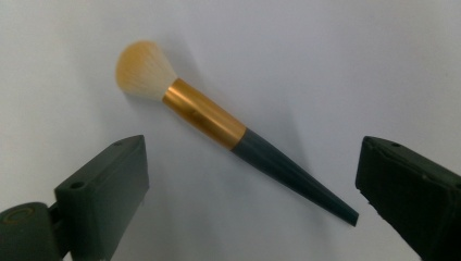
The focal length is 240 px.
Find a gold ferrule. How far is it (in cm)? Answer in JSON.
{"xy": [199, 111], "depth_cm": 12.6}
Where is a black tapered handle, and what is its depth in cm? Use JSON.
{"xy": [253, 149], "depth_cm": 13.4}
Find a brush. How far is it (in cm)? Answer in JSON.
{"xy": [148, 78], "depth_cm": 11.6}
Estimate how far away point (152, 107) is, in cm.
14.1
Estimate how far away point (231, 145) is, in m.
0.133
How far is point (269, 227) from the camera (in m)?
0.154
